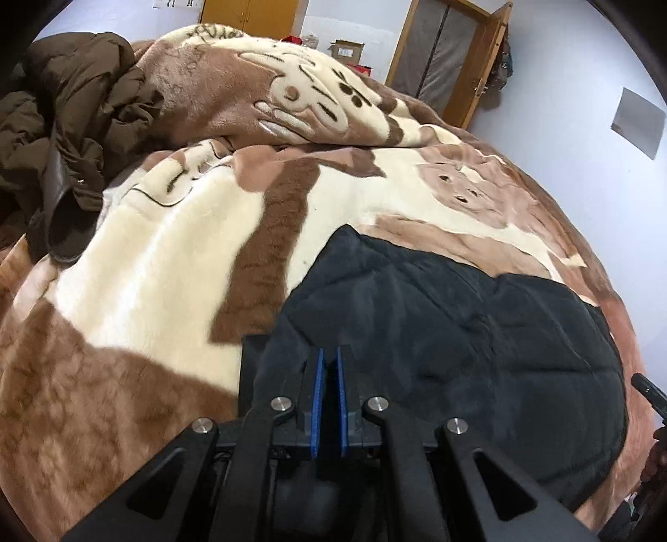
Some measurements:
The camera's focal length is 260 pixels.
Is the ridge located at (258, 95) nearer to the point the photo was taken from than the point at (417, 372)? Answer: No
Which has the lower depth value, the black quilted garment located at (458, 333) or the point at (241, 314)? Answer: black quilted garment located at (458, 333)
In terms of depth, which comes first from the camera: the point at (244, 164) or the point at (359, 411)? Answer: point at (359, 411)
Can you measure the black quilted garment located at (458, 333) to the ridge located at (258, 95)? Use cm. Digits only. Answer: 47.1
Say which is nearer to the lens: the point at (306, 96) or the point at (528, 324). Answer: point at (528, 324)
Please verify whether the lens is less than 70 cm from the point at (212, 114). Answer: Yes
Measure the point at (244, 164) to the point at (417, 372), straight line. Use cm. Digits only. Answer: 37.5
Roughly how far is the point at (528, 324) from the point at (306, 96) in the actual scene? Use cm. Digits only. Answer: 50.2
